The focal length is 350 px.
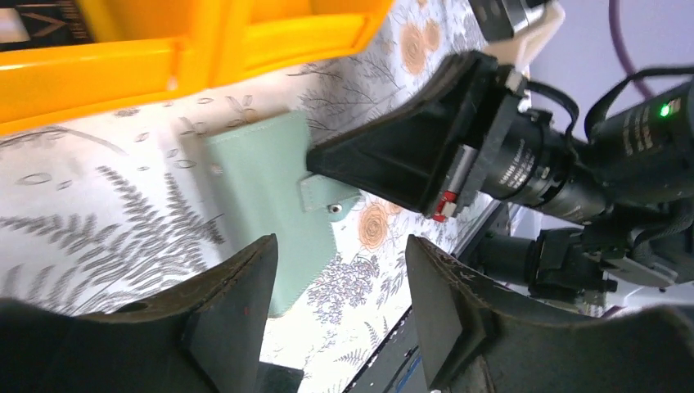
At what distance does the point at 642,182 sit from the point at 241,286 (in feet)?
0.685

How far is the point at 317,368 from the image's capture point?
267 millimetres

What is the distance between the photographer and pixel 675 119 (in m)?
0.164

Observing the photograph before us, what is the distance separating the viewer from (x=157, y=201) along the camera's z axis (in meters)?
0.173

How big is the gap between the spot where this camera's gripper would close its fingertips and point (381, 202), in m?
0.168

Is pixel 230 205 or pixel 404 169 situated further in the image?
pixel 404 169

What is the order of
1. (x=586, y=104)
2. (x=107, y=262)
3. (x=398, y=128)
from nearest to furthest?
1. (x=107, y=262)
2. (x=398, y=128)
3. (x=586, y=104)

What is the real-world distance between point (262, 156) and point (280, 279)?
7.3 cm

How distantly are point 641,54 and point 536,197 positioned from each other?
1.600 ft

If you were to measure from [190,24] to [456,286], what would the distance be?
4.93 inches

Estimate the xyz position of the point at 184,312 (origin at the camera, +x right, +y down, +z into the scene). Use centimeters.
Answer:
(-3.2, 2.2, 6.7)

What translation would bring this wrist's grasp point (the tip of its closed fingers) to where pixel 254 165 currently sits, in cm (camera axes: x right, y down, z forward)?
(-4.9, -3.8, 4.3)

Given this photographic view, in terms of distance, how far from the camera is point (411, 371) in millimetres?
370

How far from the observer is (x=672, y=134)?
0.166 metres

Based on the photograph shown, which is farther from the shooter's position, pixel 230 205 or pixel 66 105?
pixel 230 205

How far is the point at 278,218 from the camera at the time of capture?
207mm

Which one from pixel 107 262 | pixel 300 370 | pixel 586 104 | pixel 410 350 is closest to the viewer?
pixel 107 262

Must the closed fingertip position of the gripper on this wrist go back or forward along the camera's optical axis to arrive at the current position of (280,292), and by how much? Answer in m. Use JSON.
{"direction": "forward", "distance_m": 0.059}

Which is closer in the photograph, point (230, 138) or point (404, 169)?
point (230, 138)

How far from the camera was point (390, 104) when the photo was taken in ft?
1.023

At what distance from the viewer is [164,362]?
0.057 m

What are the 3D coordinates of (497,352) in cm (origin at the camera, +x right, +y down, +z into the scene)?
(2.6, 2.7, 6.1)

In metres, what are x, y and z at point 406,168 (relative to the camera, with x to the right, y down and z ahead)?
(0.036, -0.020, 0.222)

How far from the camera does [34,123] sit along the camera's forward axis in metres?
0.112

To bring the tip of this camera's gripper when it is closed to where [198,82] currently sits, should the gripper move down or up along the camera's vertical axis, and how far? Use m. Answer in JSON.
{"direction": "up", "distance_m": 0.068}

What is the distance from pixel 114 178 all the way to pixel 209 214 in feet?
0.160

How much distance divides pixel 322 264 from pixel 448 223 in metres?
0.223
